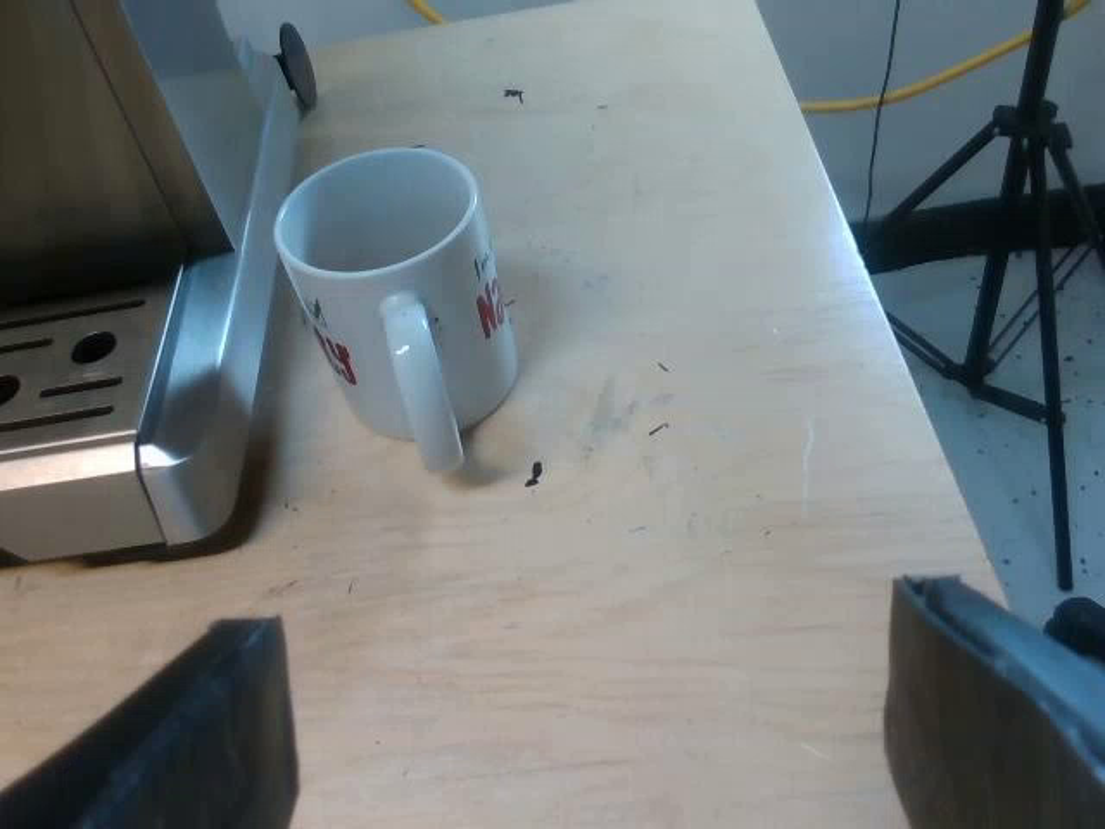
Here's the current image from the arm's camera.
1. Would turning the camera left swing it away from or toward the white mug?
toward
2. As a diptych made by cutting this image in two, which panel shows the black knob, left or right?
left
